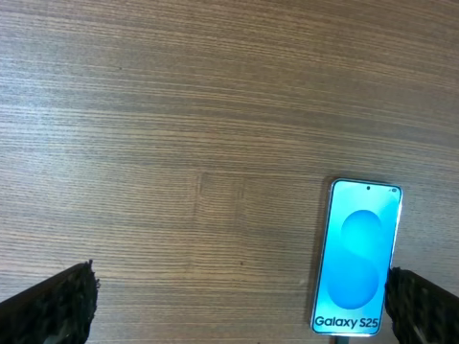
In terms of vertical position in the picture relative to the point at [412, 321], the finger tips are further up.
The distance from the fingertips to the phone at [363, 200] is 0.22m.
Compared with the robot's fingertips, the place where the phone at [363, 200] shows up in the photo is higher.
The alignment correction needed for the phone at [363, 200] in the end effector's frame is 0.11m to the right and 0.08m down.
